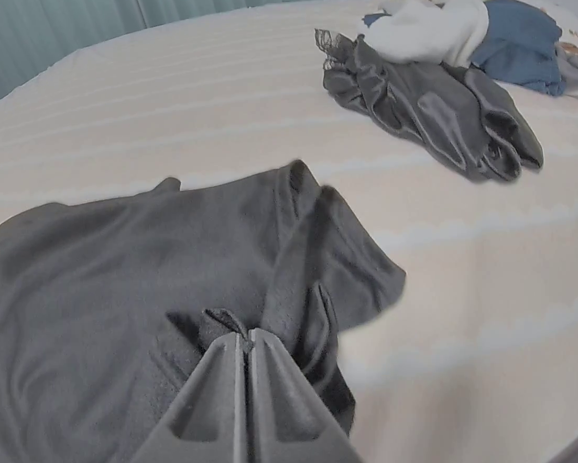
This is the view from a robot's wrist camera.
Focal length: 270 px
| measured depth of pixel (51, 388) | 97 mm. |
| pixel (187, 107) z-depth | 314 mm. |
| pixel (476, 307) camera depth | 145 mm. |
| depth separation pixel (299, 229) to pixel (112, 56) | 468 mm. |
| pixel (384, 285) depth value | 145 mm. |
| pixel (439, 146) / pixel (384, 285) distance | 140 mm. |
| range to pixel (439, 146) | 212 mm. |
